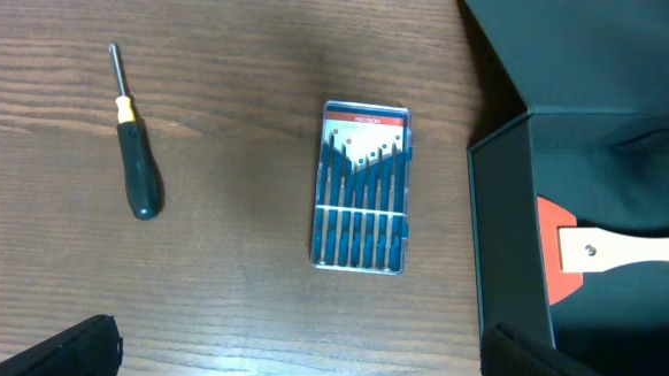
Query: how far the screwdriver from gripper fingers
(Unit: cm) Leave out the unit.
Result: 22.6
